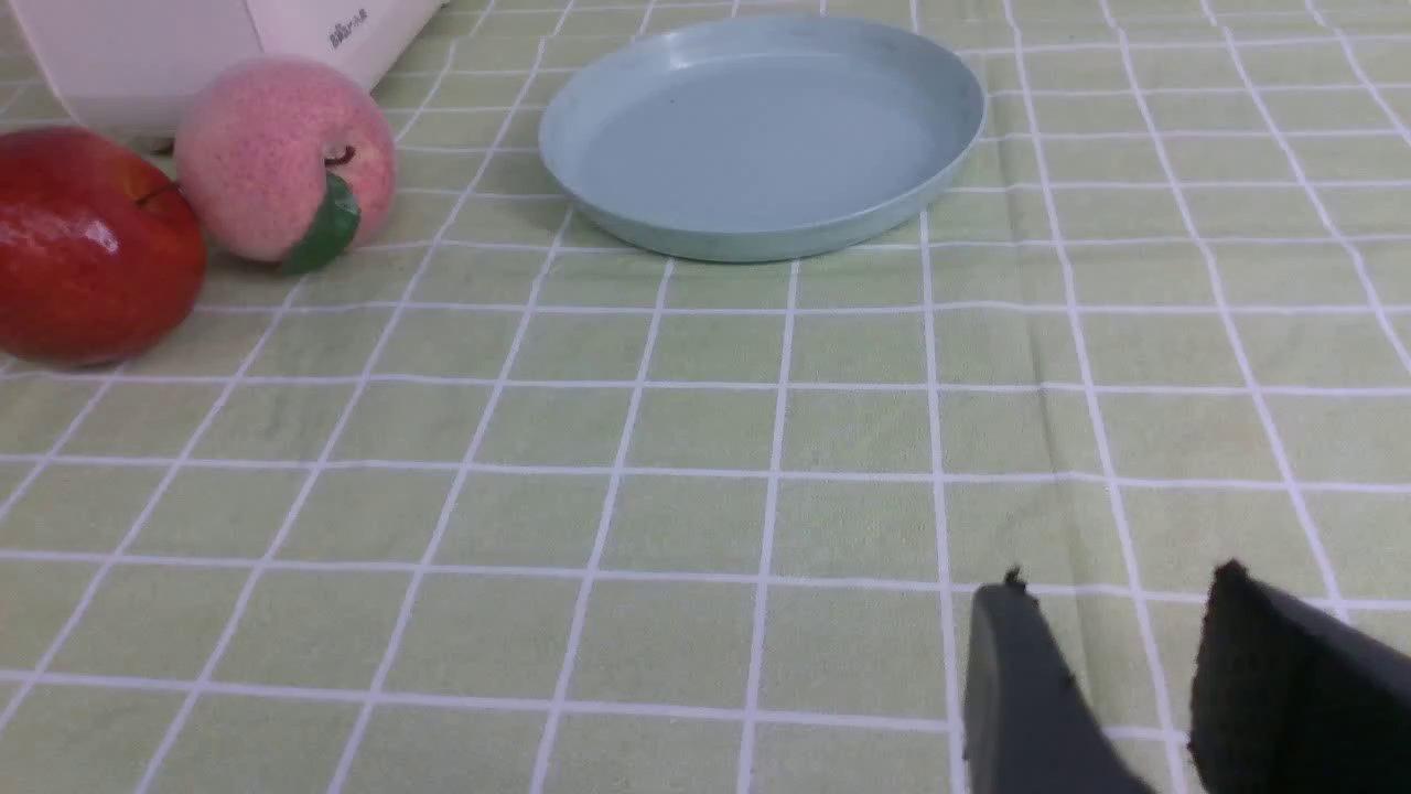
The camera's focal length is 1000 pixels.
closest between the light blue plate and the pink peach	the pink peach
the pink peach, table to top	0.07 metres
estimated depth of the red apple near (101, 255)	0.33 metres
